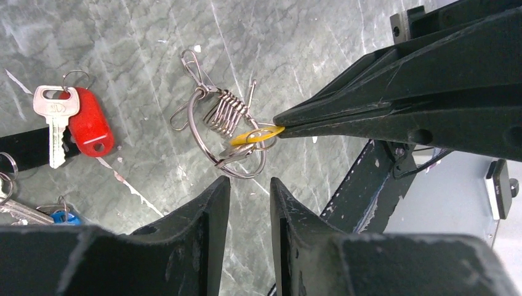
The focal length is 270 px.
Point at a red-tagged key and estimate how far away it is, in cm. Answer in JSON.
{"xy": [89, 129], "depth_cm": 17.6}
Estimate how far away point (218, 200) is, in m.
0.113
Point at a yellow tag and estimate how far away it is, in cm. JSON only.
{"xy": [269, 135], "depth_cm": 15.9}
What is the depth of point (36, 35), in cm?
16.6
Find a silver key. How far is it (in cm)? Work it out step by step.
Location: (56, 110)
Edge pixels: (56, 86), (56, 168)
Size in pixels = 168 - 86 = 82 px
Real size ~ 5.3 cm
Depth = focal length * real size / size in pixels = 270 * 5.3 / 82 = 17.5 cm
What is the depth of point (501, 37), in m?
0.084
